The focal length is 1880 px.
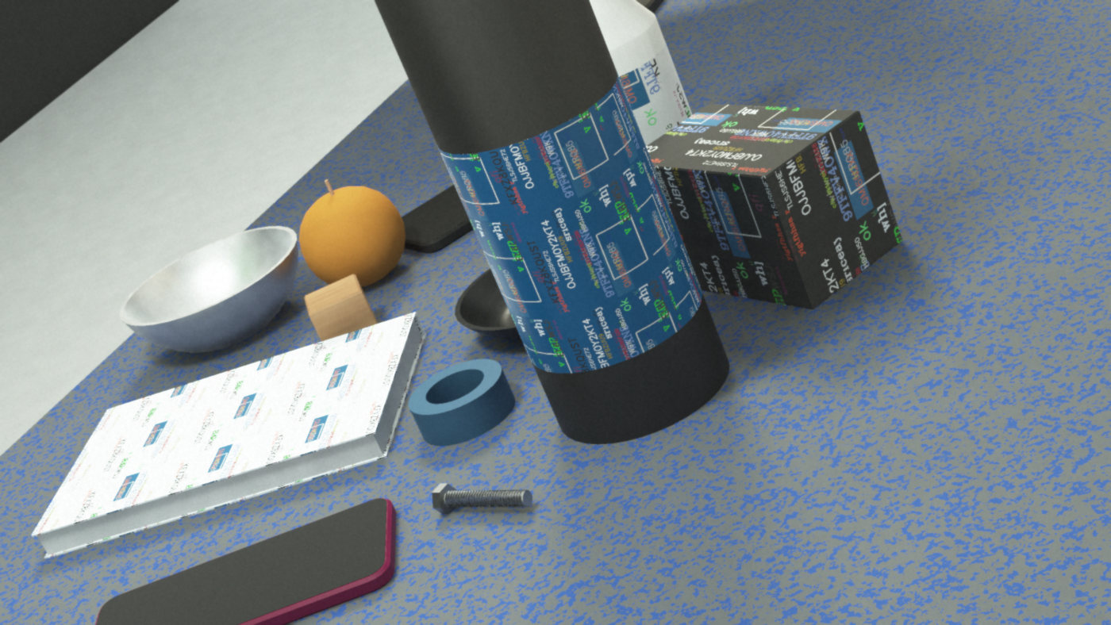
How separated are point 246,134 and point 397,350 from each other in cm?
350.3

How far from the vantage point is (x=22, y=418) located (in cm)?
330.5

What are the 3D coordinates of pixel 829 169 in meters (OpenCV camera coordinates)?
(0.134, -0.070, 0.915)

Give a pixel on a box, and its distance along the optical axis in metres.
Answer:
(775, 200), 0.896 metres

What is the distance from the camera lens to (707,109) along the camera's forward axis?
100.5 centimetres

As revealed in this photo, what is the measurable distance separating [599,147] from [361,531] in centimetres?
21.3

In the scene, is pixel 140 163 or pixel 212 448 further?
pixel 140 163

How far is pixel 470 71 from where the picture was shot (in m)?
0.80

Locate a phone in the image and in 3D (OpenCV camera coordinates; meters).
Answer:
(273, 576), at (-0.130, 0.122, 0.868)

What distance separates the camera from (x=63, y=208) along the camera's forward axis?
4.47m

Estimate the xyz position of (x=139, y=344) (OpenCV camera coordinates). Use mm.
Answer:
(-276, 21, 1244)

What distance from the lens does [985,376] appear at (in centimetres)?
80.4

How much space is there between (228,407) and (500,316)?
0.526 ft

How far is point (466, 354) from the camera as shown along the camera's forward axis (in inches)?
40.53

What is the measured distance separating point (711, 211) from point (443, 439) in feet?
0.58

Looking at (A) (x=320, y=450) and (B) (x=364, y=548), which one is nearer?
(B) (x=364, y=548)

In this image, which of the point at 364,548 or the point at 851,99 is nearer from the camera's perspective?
the point at 364,548

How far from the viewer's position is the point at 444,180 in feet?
4.29

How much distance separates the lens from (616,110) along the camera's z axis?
830mm
